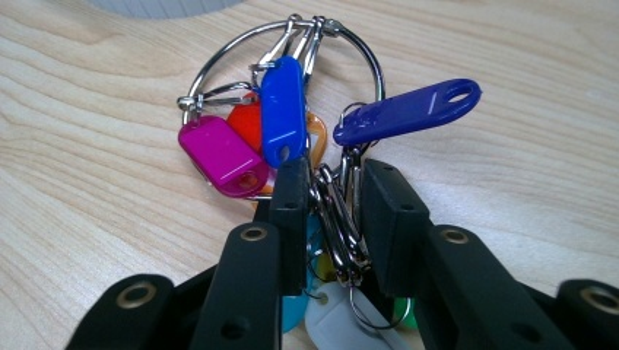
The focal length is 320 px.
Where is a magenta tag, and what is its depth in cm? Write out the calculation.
Location: (219, 156)
Edge pixels: (204, 176), (241, 139)
Apparent span = √((241 − 204)² + (176 − 139)²) = 52 px
Actual span ≈ 2.0 cm
Depth = focal length × actual span / apparent span = 320 × 2.0 / 52 = 12.3 cm
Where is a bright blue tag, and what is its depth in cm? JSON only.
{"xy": [282, 110], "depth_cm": 12.4}
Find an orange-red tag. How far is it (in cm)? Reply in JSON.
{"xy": [244, 124], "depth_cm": 13.3}
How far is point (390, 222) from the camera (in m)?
0.075
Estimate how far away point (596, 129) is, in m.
0.131
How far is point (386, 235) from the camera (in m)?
0.077
